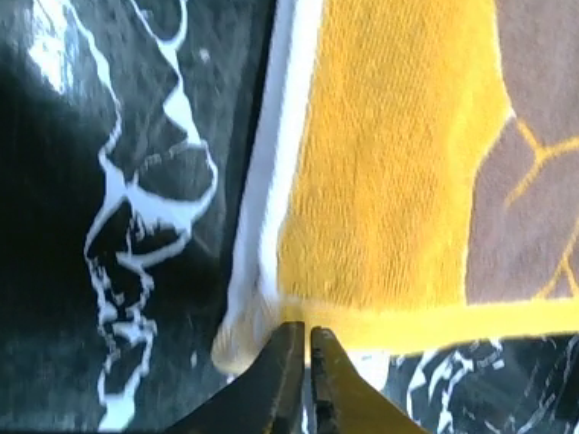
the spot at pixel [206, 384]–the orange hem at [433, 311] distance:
6.9 cm
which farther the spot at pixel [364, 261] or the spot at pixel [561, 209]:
the spot at pixel [561, 209]
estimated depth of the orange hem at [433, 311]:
17.3 cm
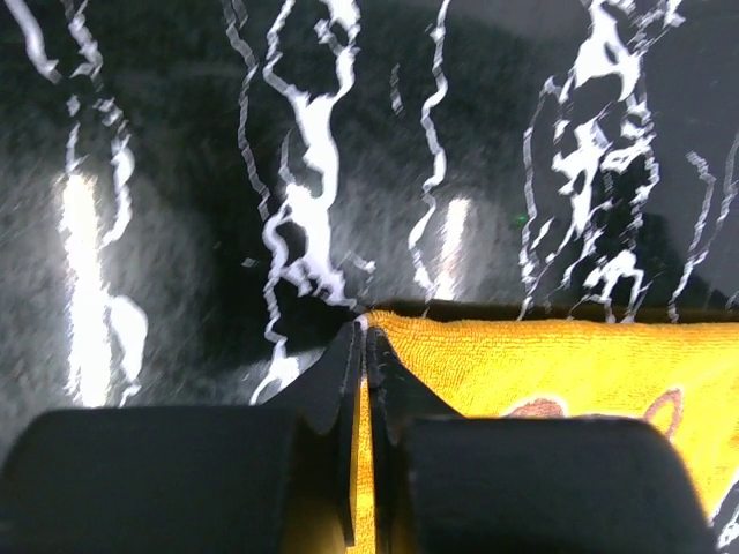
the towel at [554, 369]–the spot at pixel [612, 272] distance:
4.7 cm
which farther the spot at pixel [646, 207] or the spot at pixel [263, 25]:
the spot at pixel [646, 207]
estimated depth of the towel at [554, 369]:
17.9 cm
